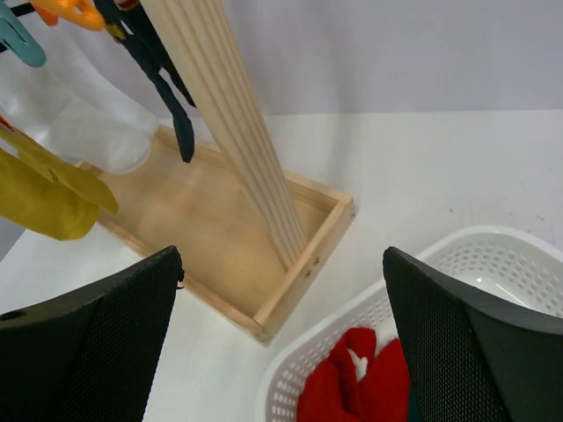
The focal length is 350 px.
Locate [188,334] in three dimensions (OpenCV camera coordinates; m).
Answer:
(-0.137, 0.171, 0.484)

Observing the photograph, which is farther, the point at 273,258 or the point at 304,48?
the point at 304,48

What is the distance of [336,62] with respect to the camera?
60.4 cm

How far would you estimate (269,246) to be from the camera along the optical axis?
0.530 m

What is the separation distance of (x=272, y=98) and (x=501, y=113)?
421 millimetres

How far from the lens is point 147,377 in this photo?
11.4 cm

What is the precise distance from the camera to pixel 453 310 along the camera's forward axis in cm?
8.8

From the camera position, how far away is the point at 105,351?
8.8cm

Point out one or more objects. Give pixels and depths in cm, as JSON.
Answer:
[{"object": "white perforated basket", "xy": [493, 259], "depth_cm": 40.3}]

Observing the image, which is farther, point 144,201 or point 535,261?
point 144,201

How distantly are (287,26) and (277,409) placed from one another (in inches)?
22.08

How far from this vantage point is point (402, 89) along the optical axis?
0.615 m

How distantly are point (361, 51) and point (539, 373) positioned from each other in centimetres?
60.4

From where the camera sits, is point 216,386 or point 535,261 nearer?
point 535,261

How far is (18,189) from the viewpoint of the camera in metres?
0.440

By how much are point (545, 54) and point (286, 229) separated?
48.0 cm

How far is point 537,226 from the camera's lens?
0.452 metres

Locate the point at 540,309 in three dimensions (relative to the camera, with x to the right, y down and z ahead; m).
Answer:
(0.290, 0.109, 0.387)
